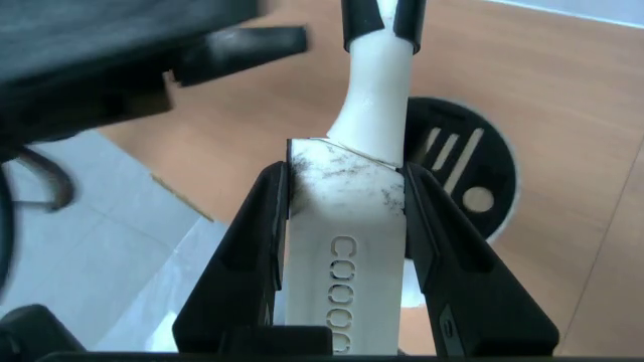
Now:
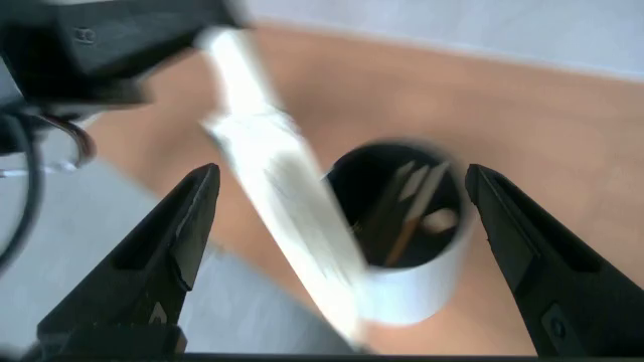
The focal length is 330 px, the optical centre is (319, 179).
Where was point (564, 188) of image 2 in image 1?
[603, 158]
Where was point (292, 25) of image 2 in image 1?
out of view
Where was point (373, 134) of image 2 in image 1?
hidden
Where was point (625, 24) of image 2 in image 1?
out of view
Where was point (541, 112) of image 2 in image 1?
[583, 70]
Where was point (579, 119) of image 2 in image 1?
[626, 80]
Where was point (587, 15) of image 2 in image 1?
out of view
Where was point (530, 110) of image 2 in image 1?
[571, 67]
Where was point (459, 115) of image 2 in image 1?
[488, 69]
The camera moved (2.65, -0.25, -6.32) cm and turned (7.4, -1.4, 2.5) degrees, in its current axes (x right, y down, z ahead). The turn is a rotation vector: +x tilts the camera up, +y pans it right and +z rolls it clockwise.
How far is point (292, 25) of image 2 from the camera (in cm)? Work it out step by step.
In image 1: out of view, so can't triangulate
Estimated depth ≈ 92.3 cm
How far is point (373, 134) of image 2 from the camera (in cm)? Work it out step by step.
In image 1: hidden, so can't triangulate
Estimated depth ≈ 67.1 cm
